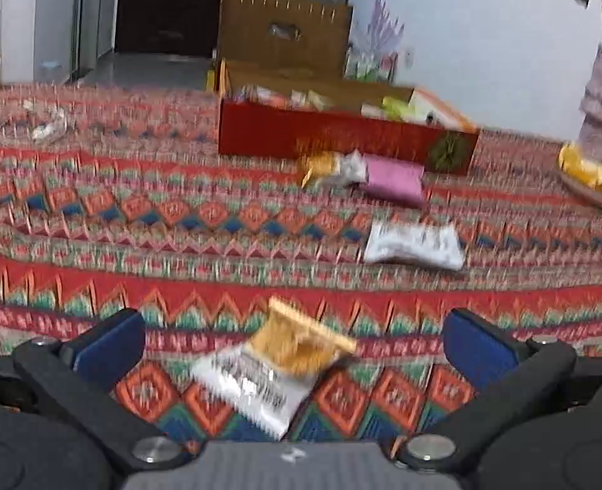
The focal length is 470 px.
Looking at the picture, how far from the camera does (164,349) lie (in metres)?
0.269

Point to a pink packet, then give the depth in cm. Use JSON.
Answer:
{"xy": [394, 181], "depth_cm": 49.9}

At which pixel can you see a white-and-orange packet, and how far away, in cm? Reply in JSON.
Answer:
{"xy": [274, 373], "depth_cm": 25.6}

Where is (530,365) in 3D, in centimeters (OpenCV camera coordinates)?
(4.7, 2.6, 8.7)

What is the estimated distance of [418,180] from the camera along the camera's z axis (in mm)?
511

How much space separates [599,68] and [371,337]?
0.783m

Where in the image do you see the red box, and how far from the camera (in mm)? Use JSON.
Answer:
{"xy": [344, 140], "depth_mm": 541}

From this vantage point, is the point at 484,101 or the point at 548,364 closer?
the point at 548,364

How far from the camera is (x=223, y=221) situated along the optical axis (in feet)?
1.346

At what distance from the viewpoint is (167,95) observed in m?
0.722

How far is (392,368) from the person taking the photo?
28.7 centimetres

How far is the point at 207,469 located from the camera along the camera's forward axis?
0.190 ft

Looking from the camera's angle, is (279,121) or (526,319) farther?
(279,121)

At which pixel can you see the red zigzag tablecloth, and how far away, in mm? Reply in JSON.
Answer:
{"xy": [149, 231], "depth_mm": 374}

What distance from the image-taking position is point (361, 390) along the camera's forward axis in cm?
26.8

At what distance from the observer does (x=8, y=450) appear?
0.053 metres

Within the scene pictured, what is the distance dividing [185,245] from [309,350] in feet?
0.491

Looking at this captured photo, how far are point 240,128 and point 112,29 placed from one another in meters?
4.640

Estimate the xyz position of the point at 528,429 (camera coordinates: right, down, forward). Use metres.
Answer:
(0.035, 0.029, 0.063)

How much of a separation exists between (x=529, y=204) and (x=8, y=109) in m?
0.739
